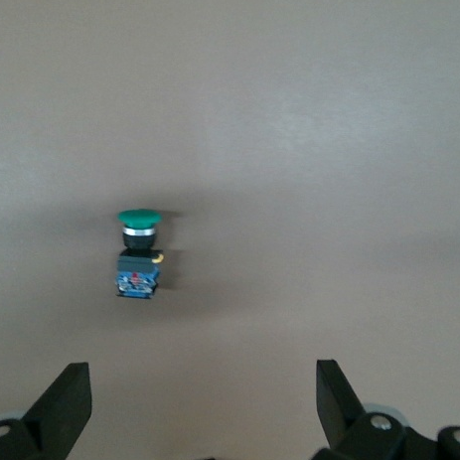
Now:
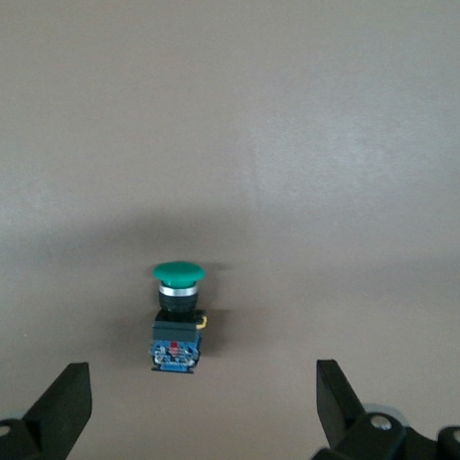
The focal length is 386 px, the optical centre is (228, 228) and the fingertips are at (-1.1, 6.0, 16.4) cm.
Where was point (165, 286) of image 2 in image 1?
[127, 227]
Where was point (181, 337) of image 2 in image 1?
[141, 269]
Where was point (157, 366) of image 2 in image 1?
[121, 292]
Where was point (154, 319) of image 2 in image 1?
[119, 255]
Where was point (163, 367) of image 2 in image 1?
[126, 293]
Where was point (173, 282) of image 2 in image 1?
[134, 224]
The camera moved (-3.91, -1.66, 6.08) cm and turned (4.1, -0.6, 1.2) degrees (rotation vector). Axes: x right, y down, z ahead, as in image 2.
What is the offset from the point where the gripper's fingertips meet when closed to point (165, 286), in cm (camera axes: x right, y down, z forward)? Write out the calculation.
In image 1: (127, 227)
Lens distortion: small
With the camera's turn undone = (127, 227) rotated by (-4.1, 0.6, -1.2) degrees = (131, 257)
Parallax in x = 131 - 165 = -34 px
Pixels from centre = 131 - 228 = -97 px
Depth = (focal length * move right - pixels from centre * move ahead) / parallax = (386 * (-3.91) - (-97) * 6.08) / (-34) = (-1509.26 - (-589.76)) / (-34) = -919.5 / (-34) = 27.0 cm
Right of the camera = (x - centre x) * depth / focal length = (165 - 228) * 27.0 / 386 = -4.4 cm
Down from the camera = (y - centre y) * depth / focal length = (286 - 228) * 27.0 / 386 = 4.1 cm
Offset = (right, down, depth) - fingertips = (-4.4, 4.1, 27.0) - (-1.1, 6.0, 16.4) = (-3.3, -1.9, 10.6) cm
Would closing now pinch that exact spot? no
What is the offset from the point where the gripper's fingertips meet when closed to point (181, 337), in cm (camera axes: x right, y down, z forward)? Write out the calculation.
In image 1: (141, 269)
Lens distortion: small
With the camera's turn undone = (141, 269) rotated by (-4.1, 0.6, -1.2) degrees = (146, 299)
Parallax in y = 299 - 337 = -38 px
Pixels from centre = 299 - 228 = 71 px
Depth = (focal length * move down - pixels from centre * move ahead) / parallax = (386 * (-1.66) - 71 * 6.08) / (-38) = (-640.76 - 431.68) / (-38) = -1072.44 / (-38) = 28.2 cm
Right of the camera = (x - centre x) * depth / focal length = (181 - 228) * 28.2 / 386 = -3.4 cm
Down from the camera = (y - centre y) * depth / focal length = (337 - 228) * 28.2 / 386 = 8.0 cm
Offset = (right, down, depth) - fingertips = (-3.4, 8.0, 28.2) - (-1.1, 6.0, 16.4) = (-2.3, 2.0, 11.8) cm
Would closing now pinch that exact spot? no
